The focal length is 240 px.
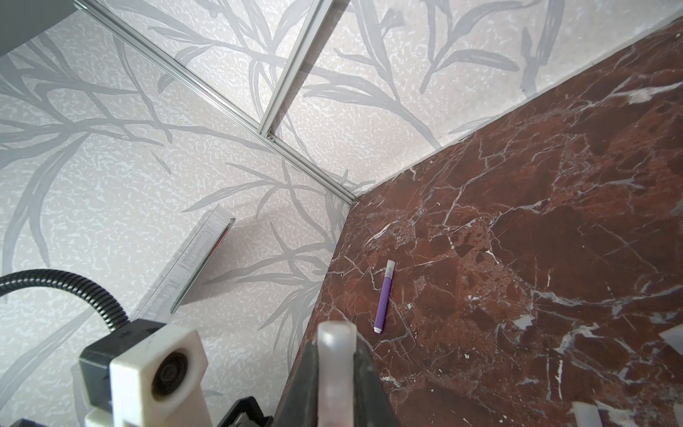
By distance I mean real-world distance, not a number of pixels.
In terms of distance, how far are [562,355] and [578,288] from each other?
2.61 inches

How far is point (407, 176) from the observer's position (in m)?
0.654

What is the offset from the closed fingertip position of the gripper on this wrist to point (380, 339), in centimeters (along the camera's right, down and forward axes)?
(8.5, 15.9, 34.0)

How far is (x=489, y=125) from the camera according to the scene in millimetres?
482

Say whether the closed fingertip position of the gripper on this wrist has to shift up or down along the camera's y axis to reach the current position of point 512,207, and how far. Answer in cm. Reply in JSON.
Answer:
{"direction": "up", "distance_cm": 6.1}

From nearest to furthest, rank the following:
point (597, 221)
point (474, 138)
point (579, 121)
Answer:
point (597, 221), point (579, 121), point (474, 138)

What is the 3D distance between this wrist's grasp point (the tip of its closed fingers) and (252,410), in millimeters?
125

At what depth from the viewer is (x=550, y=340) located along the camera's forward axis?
0.247 meters

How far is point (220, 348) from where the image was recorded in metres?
0.639

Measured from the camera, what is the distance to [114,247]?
1.904ft

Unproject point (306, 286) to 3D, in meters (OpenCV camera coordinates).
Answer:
(-0.090, 0.220, 0.791)

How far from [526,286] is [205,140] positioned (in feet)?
2.712

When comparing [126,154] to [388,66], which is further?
[126,154]

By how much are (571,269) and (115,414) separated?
390 mm

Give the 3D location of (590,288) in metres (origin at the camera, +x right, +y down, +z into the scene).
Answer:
(0.259, 0.069, 0.241)

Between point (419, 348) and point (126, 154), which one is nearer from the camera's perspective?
point (419, 348)

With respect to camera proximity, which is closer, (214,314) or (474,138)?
(474,138)

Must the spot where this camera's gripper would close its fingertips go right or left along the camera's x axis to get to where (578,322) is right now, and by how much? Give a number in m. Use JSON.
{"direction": "right", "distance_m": 0.242}

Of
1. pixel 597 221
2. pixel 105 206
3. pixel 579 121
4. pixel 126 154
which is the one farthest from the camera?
pixel 126 154

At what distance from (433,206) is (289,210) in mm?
481

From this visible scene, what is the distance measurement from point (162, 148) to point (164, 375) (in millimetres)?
733

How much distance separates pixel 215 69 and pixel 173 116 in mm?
180

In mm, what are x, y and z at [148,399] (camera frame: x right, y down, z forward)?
(-82, 76, 106)

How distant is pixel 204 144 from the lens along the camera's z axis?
734 mm

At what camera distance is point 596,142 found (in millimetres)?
304

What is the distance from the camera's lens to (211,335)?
637 millimetres

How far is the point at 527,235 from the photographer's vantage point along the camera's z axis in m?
0.317
